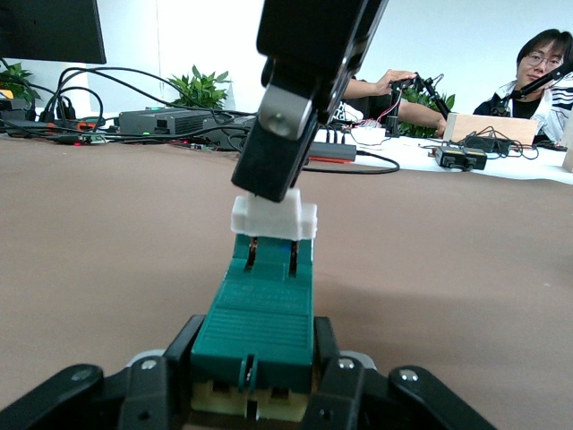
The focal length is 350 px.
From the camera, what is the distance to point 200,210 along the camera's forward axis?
344 millimetres

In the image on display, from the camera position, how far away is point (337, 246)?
0.29m

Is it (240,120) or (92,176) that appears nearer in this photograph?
(92,176)

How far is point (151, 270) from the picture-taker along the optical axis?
229 millimetres

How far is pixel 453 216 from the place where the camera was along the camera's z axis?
38.2 centimetres

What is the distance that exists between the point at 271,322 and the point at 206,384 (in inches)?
1.28

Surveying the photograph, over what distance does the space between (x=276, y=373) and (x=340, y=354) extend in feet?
0.08

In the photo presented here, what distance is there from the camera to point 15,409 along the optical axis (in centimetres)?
9.5

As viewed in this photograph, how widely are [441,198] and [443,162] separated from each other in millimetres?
306

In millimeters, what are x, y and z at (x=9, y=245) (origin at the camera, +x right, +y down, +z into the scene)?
(-200, 19, 246)

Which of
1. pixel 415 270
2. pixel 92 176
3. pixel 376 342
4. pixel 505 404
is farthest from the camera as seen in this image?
pixel 92 176

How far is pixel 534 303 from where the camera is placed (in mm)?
223

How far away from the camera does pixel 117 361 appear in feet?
0.50

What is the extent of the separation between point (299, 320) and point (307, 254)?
0.05 m

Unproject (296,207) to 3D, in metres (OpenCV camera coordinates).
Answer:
(0.004, -0.006, 0.169)

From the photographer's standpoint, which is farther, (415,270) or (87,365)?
(415,270)

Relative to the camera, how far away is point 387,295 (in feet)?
0.72

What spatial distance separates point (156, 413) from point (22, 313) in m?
0.14

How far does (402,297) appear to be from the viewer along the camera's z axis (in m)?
0.22

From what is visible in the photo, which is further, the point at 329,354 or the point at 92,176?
the point at 92,176

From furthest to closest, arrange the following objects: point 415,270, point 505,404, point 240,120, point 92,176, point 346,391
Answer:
point 240,120 > point 92,176 > point 415,270 > point 505,404 > point 346,391

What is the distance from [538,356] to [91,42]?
2.940 feet

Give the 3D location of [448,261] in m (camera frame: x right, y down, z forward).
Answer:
(0.127, 0.033, 0.274)
